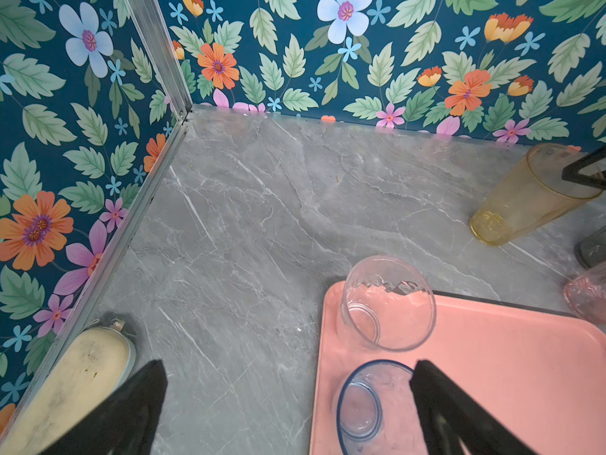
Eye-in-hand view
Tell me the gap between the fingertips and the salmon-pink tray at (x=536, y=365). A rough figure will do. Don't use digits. Four hundred thirteen millimetres.
